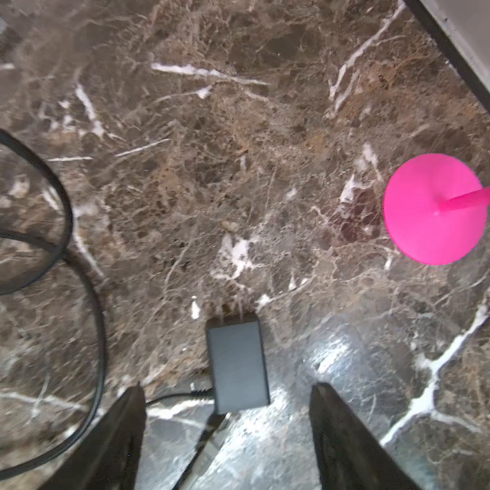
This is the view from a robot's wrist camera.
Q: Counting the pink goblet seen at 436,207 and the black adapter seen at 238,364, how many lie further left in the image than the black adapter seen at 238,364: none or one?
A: none
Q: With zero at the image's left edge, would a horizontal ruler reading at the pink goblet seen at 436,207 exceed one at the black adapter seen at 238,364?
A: yes
